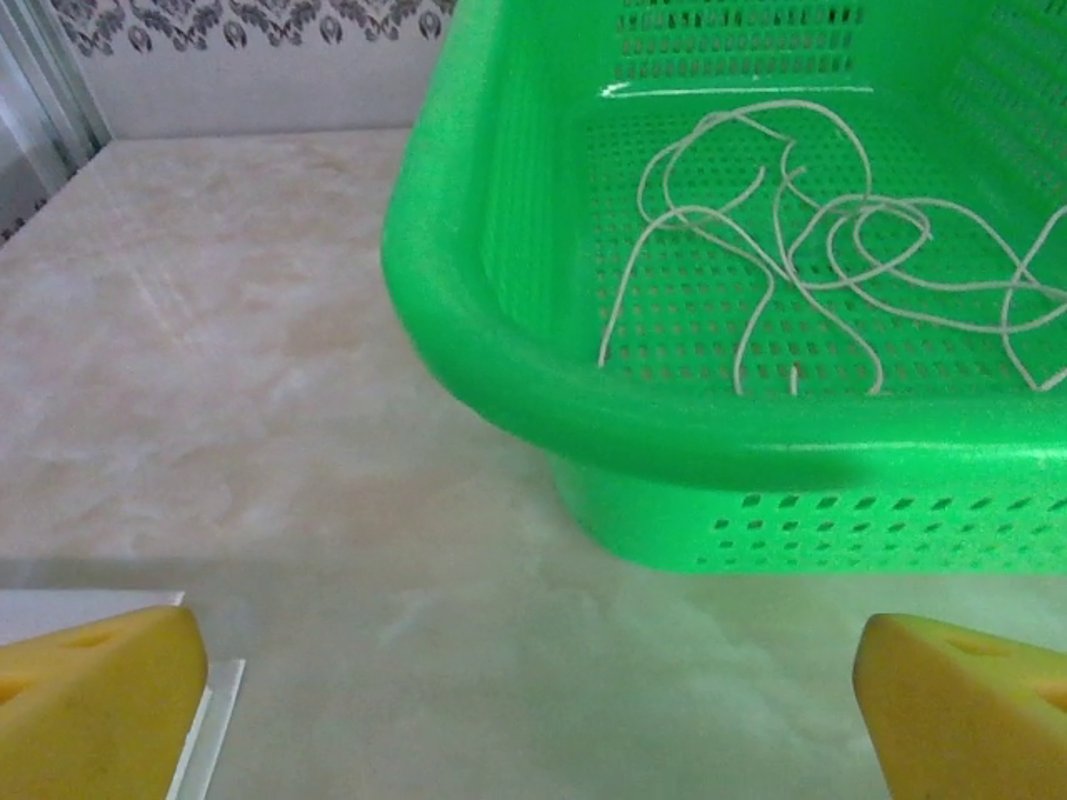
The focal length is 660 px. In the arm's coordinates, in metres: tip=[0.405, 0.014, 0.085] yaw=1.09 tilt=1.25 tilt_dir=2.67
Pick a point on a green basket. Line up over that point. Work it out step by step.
Green basket: at (502, 357)
Going straight down, the gripper lands at: (532, 794)
Error right in the picture ≈ -0.003 m
Error up in the picture ≈ 0.034 m
Picture right, in the arm's axes = (cos(yaw), sin(yaw)) = (cos(1.09), sin(1.09)) = (0.462, 0.887)
Picture up, in the arm's axes = (-sin(yaw), cos(yaw)) = (-0.887, 0.462)
Move = error right · picture right + error up · picture up = -0.003 · (0.462, 0.887) + 0.034 · (-0.887, 0.462) = (-0.032, 0.013) m
New position = tip + move = (0.405, 0.014) + (-0.032, 0.013) = (0.373, 0.027) m
Length of the move = √((-0.032)² + 0.013²) = 0.035 m
Lined up already (within 0.02 m)? 0.035 ≥ 0.02, so no
